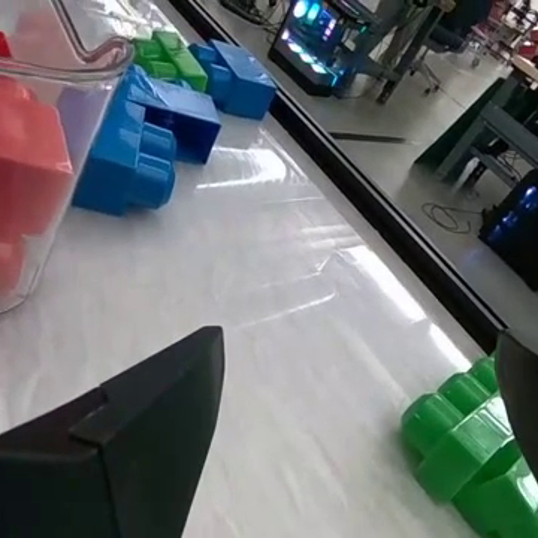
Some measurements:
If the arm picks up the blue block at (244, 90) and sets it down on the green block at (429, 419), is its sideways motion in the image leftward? no
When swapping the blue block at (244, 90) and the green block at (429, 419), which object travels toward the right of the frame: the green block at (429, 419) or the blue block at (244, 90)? the blue block
